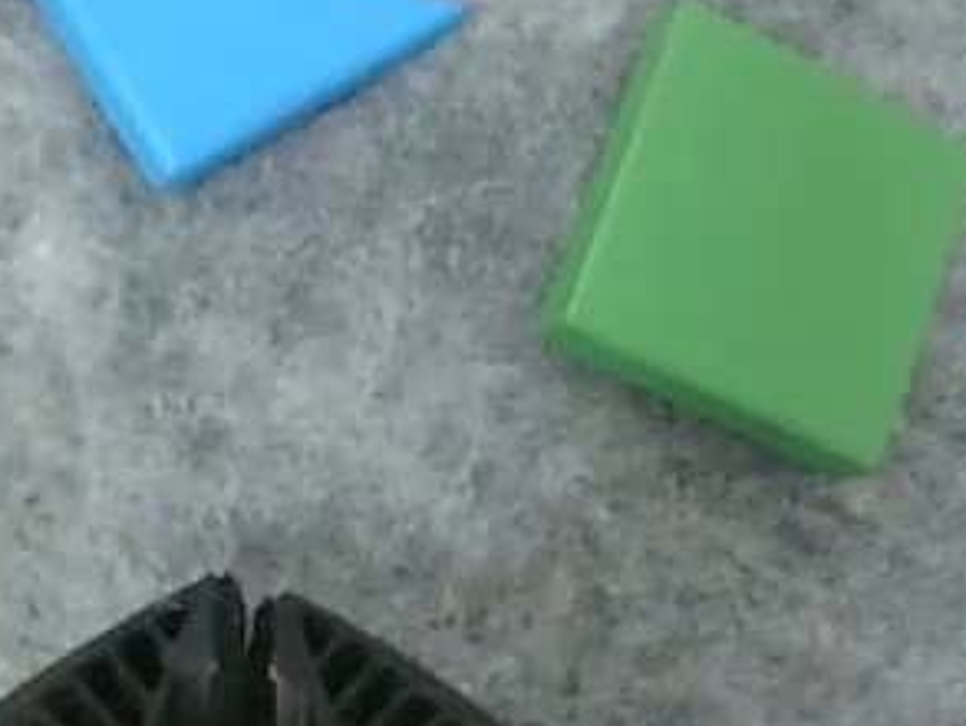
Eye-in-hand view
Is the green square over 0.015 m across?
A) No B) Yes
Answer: B) Yes
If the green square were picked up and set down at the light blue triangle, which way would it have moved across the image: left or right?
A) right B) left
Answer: B) left
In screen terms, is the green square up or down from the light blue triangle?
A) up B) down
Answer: B) down
